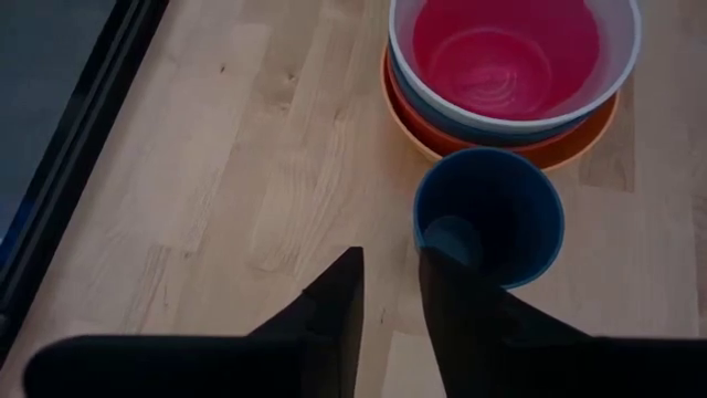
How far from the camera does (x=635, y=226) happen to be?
0.929 feet

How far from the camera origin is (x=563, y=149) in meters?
0.23

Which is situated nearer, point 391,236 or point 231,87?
point 391,236

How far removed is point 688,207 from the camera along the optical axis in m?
0.28

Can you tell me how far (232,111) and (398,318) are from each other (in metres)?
0.24

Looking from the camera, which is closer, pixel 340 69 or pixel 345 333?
pixel 345 333

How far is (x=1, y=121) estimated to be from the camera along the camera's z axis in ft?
4.44

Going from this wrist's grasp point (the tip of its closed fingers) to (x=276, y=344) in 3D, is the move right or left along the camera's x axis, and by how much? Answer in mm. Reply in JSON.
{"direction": "left", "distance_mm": 18}

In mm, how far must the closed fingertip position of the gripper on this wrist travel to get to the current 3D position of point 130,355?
82

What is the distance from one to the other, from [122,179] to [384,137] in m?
0.24

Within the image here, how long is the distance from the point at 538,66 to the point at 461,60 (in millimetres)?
57

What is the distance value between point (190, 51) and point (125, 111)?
8.7 centimetres

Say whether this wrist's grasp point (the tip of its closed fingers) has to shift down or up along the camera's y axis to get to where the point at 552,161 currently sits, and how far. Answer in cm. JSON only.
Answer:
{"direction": "up", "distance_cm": 4.5}

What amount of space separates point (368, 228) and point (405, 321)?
0.08m

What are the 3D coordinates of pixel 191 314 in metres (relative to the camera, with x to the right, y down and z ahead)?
(-0.132, 0.089, 0.284)

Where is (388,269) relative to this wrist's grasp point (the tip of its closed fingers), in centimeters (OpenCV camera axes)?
(1.5, 3.4, 17.6)

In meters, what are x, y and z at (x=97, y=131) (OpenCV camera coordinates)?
(-0.240, -0.066, 0.328)

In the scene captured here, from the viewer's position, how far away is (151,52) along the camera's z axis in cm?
36.4

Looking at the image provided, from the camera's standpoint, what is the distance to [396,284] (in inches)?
11.07

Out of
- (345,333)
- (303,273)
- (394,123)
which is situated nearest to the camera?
(345,333)

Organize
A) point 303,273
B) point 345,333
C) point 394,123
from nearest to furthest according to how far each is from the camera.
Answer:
1. point 345,333
2. point 303,273
3. point 394,123

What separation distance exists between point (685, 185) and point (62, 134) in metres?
0.54

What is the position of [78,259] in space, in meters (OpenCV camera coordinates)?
(-0.238, 0.049, 0.304)

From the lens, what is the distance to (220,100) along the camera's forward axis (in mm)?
342

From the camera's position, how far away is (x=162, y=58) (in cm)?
36.1

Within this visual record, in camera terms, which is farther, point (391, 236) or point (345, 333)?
point (391, 236)

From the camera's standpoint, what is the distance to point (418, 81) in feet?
0.69
